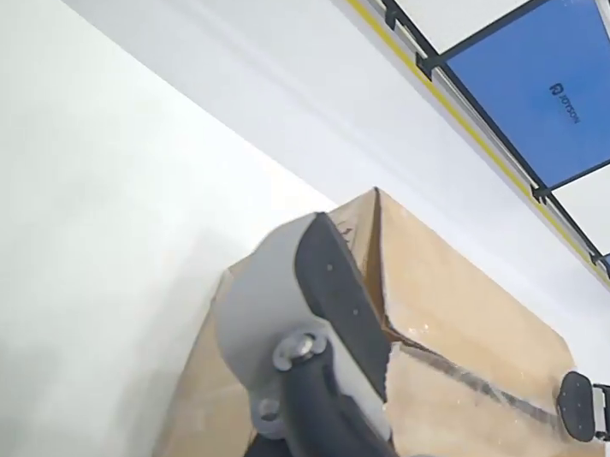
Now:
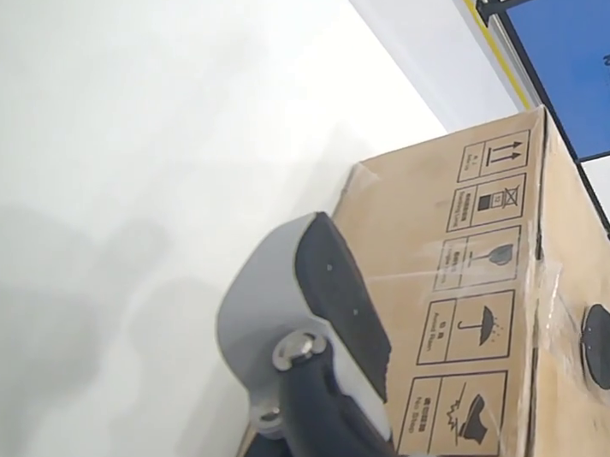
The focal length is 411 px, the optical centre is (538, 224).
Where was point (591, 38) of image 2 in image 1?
[534, 72]
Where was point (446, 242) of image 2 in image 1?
hidden
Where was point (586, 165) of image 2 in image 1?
[556, 192]
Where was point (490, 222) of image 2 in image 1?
hidden
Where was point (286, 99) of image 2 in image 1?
[136, 226]
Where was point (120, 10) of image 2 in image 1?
out of view
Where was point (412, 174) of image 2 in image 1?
hidden
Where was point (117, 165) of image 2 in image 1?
out of view
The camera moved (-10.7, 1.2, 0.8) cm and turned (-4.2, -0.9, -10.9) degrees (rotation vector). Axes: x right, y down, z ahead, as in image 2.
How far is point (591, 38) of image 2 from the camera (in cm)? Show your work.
Same point in image 1: (534, 72)
Lens distortion: small
Without the rotation = (534, 72) rotated by (4.2, 0.9, 10.9) degrees = (573, 40)
Shift in x = 573 − 591 = -18 px
Pixels from centre = 573 − 538 = 35 px
Depth = (focal length × move right − pixels from centre × move ahead) ÷ shift = (411 × (-10.7) − 35 × 0.8) ÷ (-18) = (-4397.7 − 28) ÷ (-18) = -4425.7 ÷ (-18) = 245.9 cm
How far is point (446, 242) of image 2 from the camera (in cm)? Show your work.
Same point in image 1: hidden, so can't triangulate
Depth by eye ≈ 22.8 cm
